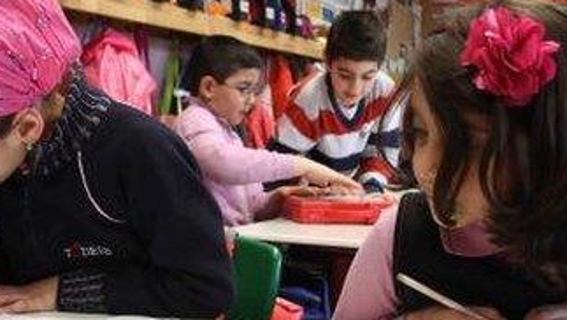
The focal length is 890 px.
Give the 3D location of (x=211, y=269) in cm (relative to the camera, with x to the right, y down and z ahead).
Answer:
(-10, 16, 127)

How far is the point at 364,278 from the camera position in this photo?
1231 millimetres

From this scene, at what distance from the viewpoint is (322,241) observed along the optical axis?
2272 millimetres

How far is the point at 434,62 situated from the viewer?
41.3 inches

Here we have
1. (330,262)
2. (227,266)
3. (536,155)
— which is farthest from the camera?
(330,262)

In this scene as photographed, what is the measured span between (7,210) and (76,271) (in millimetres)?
163

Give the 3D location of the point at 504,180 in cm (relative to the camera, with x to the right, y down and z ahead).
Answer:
(24, 2, 100)

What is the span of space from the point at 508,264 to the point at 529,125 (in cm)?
20

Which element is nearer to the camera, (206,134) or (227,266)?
(227,266)

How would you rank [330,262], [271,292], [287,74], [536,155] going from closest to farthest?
1. [536,155]
2. [271,292]
3. [330,262]
4. [287,74]

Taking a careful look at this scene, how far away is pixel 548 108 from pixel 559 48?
0.06 metres

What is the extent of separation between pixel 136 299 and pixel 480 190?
1.71 ft

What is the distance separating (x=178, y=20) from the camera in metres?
3.10

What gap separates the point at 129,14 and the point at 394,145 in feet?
3.76

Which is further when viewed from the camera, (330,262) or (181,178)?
(330,262)

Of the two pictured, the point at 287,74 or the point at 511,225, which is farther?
the point at 287,74

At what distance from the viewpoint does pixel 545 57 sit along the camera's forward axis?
0.95m

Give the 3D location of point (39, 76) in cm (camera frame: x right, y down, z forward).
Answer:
(-34, -12, 121)

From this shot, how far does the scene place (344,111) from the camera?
10.7ft

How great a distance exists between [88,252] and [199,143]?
1314 mm

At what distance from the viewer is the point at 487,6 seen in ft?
3.48

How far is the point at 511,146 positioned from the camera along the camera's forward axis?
3.26 feet

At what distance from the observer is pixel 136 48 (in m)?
3.07
